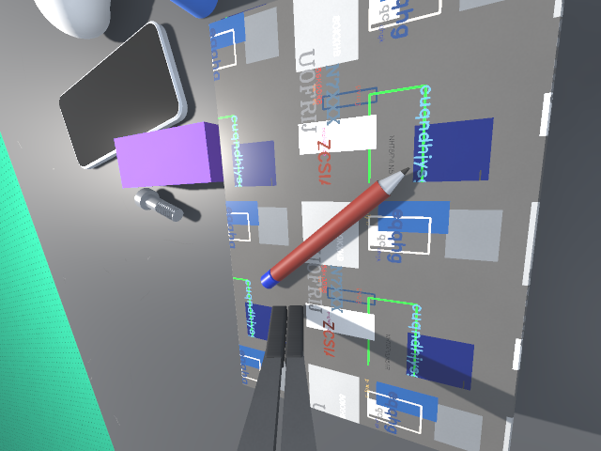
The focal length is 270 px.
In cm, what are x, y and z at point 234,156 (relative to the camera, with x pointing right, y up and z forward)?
(-3.4, 3.5, 13.9)

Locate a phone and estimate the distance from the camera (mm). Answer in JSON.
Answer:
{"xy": [124, 97], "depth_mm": 229}

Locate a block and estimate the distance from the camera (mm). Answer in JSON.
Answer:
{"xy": [171, 156], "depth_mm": 185}

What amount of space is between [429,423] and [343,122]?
0.14 meters

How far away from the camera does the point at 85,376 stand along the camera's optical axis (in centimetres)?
172.9

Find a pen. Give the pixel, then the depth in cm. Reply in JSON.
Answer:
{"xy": [333, 228], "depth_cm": 11.6}

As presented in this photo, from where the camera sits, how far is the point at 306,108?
0.12m

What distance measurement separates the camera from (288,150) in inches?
4.97

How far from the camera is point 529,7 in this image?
8.4 cm

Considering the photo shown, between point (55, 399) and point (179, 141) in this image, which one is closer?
point (179, 141)

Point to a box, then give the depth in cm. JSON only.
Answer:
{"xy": [439, 235], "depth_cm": 10.7}

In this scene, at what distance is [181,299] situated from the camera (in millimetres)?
259

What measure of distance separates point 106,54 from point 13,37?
0.509ft

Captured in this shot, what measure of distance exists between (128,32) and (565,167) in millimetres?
315

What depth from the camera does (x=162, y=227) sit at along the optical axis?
0.825 feet

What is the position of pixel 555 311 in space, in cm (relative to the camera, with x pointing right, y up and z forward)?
(13.3, -4.5, 14.1)

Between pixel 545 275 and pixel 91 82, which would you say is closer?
pixel 545 275

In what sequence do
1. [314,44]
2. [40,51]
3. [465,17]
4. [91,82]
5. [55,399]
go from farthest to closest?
[55,399]
[40,51]
[91,82]
[314,44]
[465,17]

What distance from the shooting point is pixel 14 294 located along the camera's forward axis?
1.94 meters

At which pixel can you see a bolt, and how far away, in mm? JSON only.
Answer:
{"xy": [155, 203], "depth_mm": 229}

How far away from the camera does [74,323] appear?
35.5 centimetres

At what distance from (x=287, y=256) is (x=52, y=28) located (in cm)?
34.0
